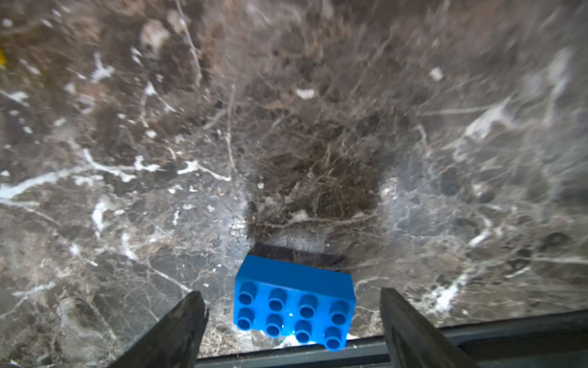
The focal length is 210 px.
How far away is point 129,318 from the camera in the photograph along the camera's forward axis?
156 millimetres

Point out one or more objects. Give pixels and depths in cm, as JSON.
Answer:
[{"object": "blue eight-stud brick", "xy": [294, 303], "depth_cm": 10.9}, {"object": "table", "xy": [286, 127], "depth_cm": 10.4}]

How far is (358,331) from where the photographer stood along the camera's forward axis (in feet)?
0.438

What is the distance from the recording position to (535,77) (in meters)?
0.086

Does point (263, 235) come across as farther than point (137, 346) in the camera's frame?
Yes

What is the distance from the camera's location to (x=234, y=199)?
118 mm

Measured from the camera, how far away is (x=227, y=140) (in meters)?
0.109

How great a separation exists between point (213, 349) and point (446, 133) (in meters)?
0.198

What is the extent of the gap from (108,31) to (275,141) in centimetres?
9.6

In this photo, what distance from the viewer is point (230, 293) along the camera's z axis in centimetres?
13.7

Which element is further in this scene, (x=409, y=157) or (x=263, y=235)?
(x=263, y=235)

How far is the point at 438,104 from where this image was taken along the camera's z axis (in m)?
0.093

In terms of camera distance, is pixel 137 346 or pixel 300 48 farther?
pixel 300 48

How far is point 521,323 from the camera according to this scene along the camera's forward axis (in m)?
0.117

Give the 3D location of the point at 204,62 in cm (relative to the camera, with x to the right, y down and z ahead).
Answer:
(-4.3, -5.4, 10.0)

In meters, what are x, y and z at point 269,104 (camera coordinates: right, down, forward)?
(-0.012, -0.036, 0.101)

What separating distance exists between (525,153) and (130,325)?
0.874ft

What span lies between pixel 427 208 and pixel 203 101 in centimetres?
12.6
